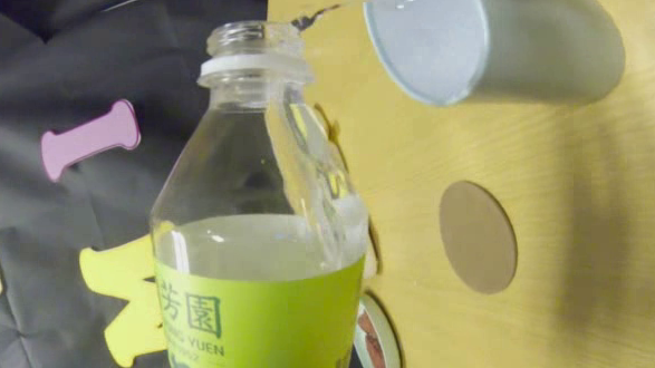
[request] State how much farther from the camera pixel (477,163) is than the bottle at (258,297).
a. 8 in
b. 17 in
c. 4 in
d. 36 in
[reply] a
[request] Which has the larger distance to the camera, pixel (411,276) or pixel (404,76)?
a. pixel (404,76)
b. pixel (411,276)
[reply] b
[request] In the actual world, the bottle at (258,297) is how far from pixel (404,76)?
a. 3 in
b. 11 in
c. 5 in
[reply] c
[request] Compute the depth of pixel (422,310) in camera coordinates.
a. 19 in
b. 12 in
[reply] a
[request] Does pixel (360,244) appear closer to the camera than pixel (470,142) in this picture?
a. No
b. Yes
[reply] b
